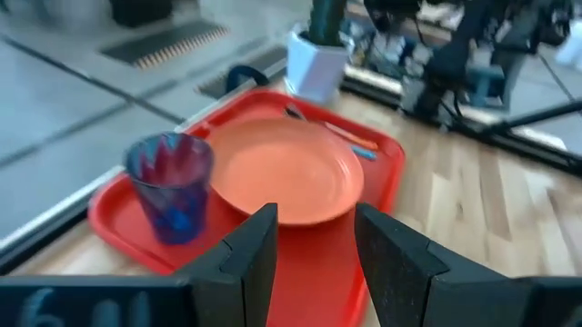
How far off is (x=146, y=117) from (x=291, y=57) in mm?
1613

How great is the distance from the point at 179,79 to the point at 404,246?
101.41 inches

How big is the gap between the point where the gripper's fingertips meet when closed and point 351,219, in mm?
347

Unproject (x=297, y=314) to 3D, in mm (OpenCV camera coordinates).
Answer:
(5, 164, 324)

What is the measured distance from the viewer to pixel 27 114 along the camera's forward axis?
1.758m

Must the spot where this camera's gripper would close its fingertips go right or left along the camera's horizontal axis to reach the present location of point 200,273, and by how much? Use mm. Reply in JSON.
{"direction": "left", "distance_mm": 28}

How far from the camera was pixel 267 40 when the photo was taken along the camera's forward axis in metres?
3.306

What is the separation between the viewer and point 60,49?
2.393 metres

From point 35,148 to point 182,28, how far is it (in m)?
2.107

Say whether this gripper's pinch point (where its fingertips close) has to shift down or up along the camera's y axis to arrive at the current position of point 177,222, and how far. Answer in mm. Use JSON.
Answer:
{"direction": "down", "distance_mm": 43}

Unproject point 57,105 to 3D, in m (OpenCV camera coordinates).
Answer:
(-1.516, -0.392, 1.873)

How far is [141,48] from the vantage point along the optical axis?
8.609 ft

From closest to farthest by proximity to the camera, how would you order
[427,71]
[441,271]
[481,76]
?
[441,271], [427,71], [481,76]

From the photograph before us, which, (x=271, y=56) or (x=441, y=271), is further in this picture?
(x=271, y=56)

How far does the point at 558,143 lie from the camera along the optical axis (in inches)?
28.70

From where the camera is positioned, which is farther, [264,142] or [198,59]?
[198,59]

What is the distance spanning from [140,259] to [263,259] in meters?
0.300

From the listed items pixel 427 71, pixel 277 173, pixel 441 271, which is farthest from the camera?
pixel 427 71

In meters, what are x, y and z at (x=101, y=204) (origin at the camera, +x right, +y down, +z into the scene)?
(-0.237, 0.047, 0.360)

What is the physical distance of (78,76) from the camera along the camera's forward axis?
2159 millimetres

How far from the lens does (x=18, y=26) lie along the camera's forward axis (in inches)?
100.43

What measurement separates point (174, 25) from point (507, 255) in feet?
11.728

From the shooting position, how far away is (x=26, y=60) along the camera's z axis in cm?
219.1

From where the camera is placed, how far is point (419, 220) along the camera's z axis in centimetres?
47.2

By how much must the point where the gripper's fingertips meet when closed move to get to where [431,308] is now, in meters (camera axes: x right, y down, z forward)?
(0.018, 0.010, -0.050)

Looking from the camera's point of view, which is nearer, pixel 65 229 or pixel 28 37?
pixel 65 229

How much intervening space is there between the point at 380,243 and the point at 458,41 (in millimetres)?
679
